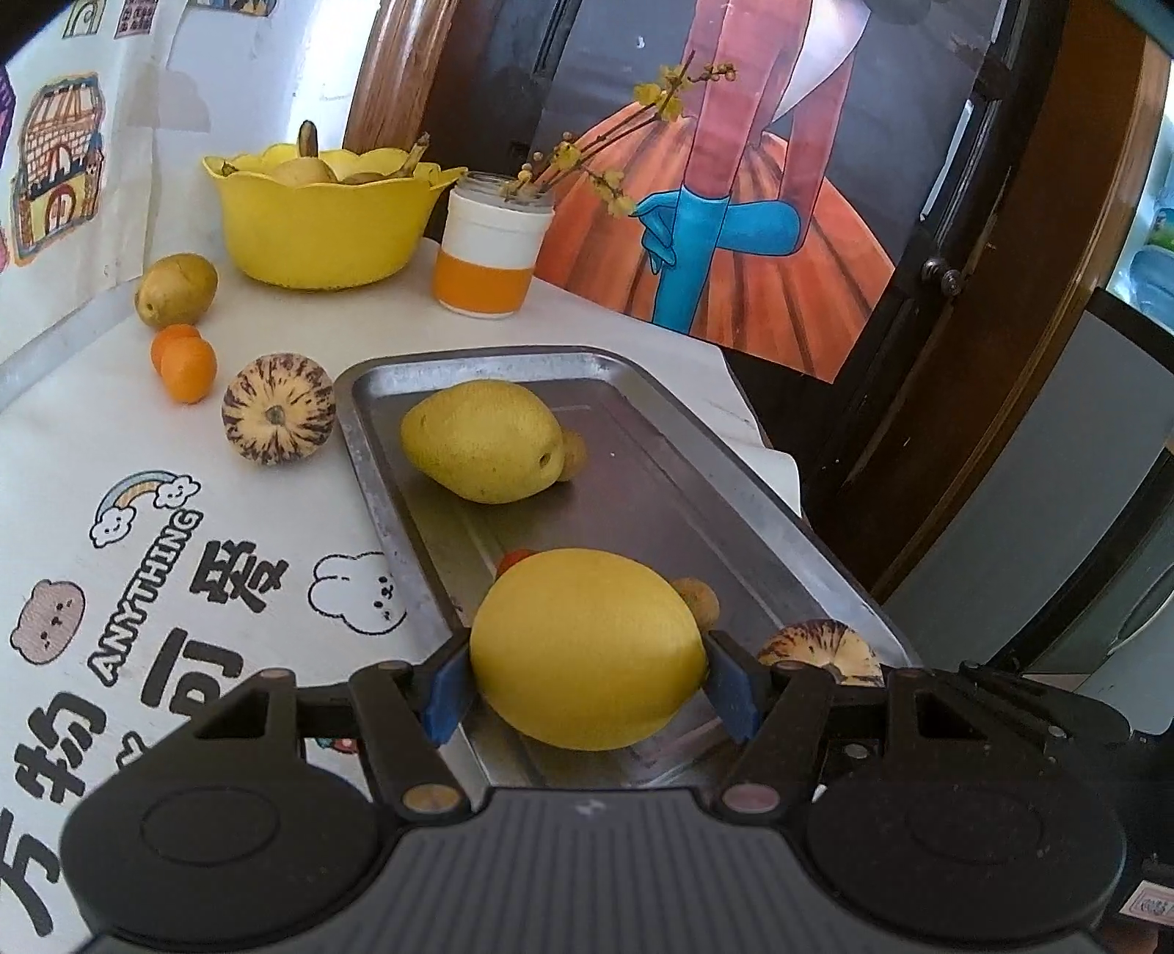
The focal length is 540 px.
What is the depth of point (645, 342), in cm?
46.5
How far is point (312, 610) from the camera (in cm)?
17.2
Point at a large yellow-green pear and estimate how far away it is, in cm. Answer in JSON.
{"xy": [486, 442], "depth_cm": 21.0}
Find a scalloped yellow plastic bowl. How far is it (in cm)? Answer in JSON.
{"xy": [320, 236], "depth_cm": 30.2}
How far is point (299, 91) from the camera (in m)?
0.356
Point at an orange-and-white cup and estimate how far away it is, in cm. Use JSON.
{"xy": [491, 243], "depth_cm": 35.6}
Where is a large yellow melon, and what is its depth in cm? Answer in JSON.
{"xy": [585, 647], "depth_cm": 11.5}
